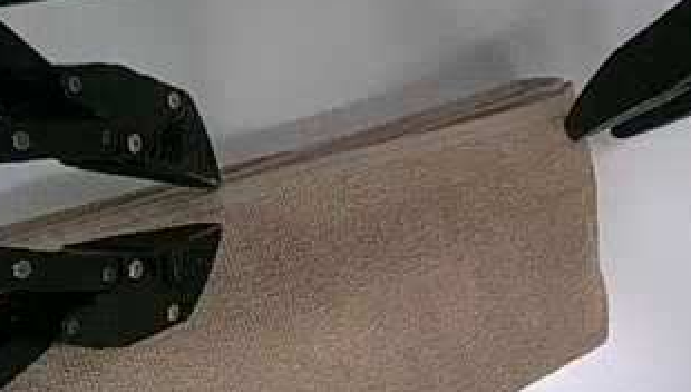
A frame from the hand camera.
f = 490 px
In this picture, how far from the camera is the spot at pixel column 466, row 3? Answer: ~258mm.
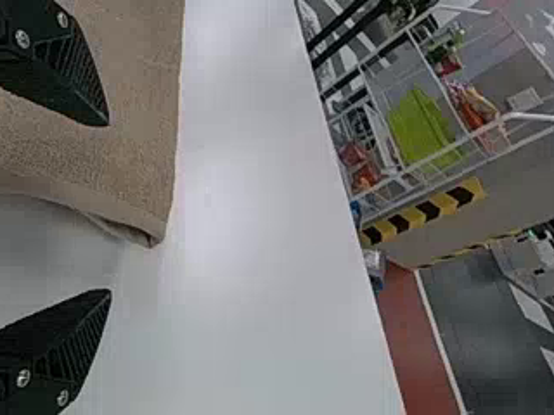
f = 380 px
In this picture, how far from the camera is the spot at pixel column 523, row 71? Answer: ~2168mm.
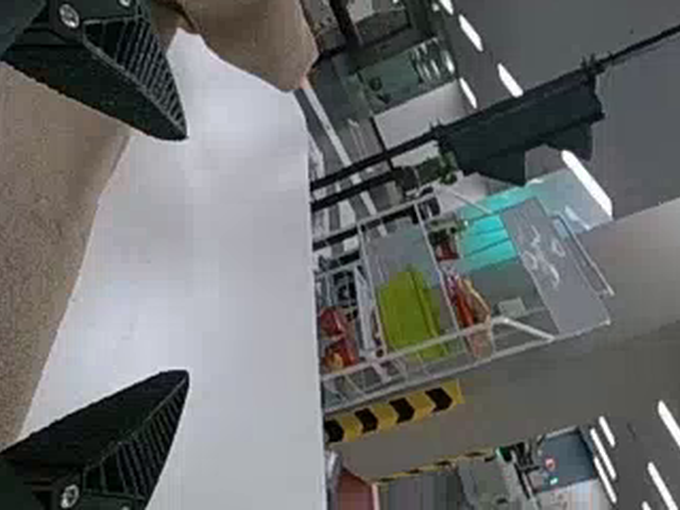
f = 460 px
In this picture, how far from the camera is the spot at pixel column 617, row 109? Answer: ~3961mm.
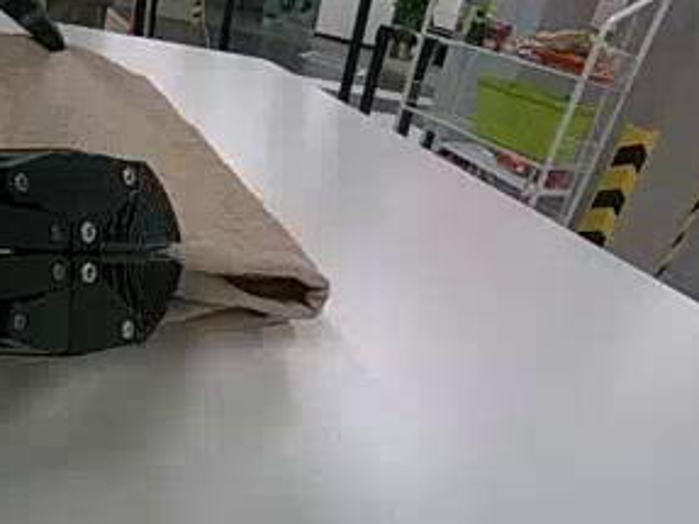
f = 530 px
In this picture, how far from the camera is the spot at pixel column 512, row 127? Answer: ~1678mm.
